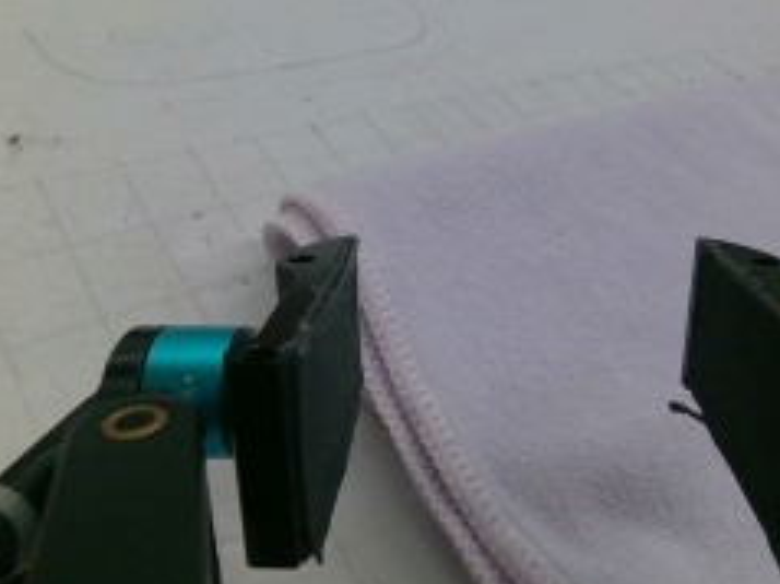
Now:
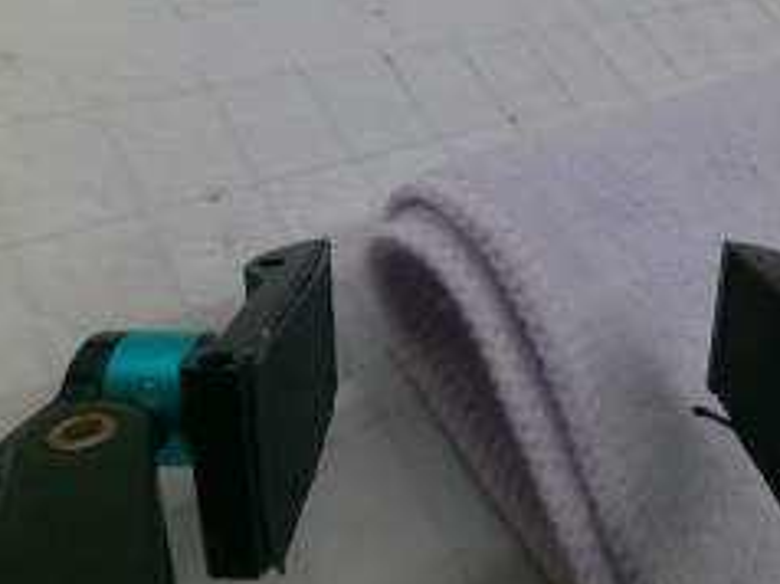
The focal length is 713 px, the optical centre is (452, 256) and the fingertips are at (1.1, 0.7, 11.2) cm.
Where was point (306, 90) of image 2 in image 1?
[257, 149]
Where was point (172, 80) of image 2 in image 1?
[165, 147]
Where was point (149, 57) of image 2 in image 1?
[149, 135]
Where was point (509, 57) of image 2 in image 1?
[403, 121]
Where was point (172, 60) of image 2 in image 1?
[164, 136]
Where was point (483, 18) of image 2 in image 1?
[383, 97]
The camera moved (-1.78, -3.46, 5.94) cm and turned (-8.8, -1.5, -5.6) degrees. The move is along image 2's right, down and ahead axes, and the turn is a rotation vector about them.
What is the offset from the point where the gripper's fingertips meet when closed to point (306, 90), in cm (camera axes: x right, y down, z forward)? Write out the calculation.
In image 1: (257, 149)
Lens distortion: small
Without the rotation = (257, 149) rotated by (8.8, 1.5, 5.6) degrees = (287, 16)
Shift in y = 16 - 90 = -74 px
Pixels from centre = 16 - 256 = -240 px
Depth = (focal length * move down - pixels from centre * move ahead) / shift = (713 * (-3.46) - (-240) * 5.94) / (-74) = (-2466.98 - (-1425.6)) / (-74) = -1041.38 / (-74) = 14.1 cm
Right of the camera = (x - centre x) * depth / focal length = (306 - 452) * 14.1 / 713 = -2.9 cm
Down from the camera = (y - centre y) * depth / focal length = (90 - 256) * 14.1 / 713 = -3.3 cm
From the fingertips = (right, down, depth) - fingertips = (-2.9, -3.3, 14.1) - (1.1, 0.7, 11.2) = (-4.0, -4.0, 2.9) cm
Is that point where the fingertips would close? no
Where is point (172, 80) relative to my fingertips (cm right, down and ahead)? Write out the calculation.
In image 1: (165, 147)
Lens distortion: small
Without the rotation = (165, 147) rotated by (8.8, 1.5, 5.6) degrees = (193, 5)
Shift in y = 5 - 80 = -75 px
Pixels from centre = 5 - 256 = -251 px
Depth = (focal length * move down - pixels from centre * move ahead) / shift = (713 * (-3.46) - (-251) * 5.94) / (-75) = (-2466.98 - (-1490.94)) / (-75) = -976.04 / (-75) = 13.0 cm
Right of the camera = (x - centre x) * depth / focal length = (172 - 452) * 13.0 / 713 = -5.1 cm
Down from the camera = (y - centre y) * depth / focal length = (80 - 256) * 13.0 / 713 = -3.2 cm
From the fingertips = (right, down, depth) - fingertips = (-5.1, -3.2, 13.0) - (1.1, 0.7, 11.2) = (-6.2, -3.9, 1.8) cm
Is that point where the fingertips would close? no
